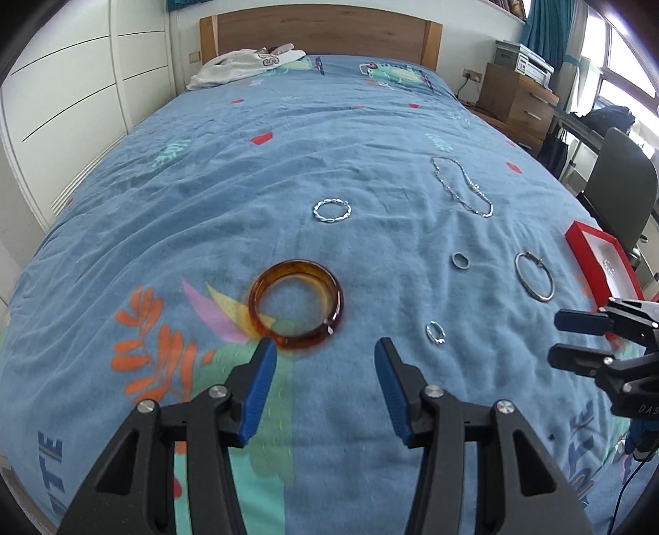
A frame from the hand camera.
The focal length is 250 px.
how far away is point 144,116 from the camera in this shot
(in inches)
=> ~37 in
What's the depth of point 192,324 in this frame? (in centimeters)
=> ~18 cm
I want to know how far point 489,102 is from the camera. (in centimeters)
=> ~124 cm
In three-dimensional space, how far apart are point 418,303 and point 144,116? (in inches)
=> ~65 in
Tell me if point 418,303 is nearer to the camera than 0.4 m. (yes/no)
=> yes
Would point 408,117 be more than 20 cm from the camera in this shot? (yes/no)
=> yes
